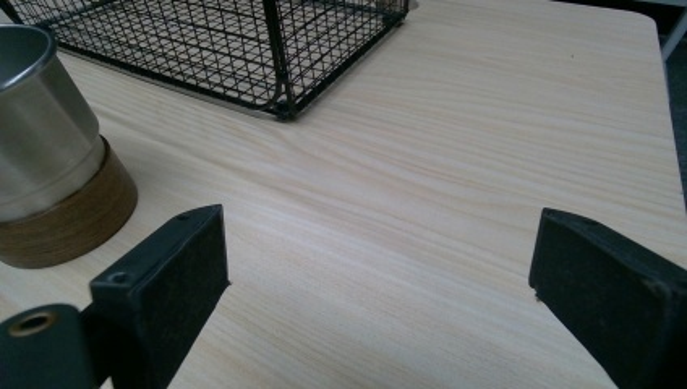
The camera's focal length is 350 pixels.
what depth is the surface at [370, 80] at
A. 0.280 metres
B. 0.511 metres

A. 0.280 metres

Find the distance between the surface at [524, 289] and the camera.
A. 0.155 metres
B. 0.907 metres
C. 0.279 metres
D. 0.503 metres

A. 0.155 metres

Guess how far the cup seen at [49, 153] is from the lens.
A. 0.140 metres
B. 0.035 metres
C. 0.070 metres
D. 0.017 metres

A. 0.140 metres

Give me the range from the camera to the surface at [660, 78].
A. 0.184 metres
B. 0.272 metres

B. 0.272 metres

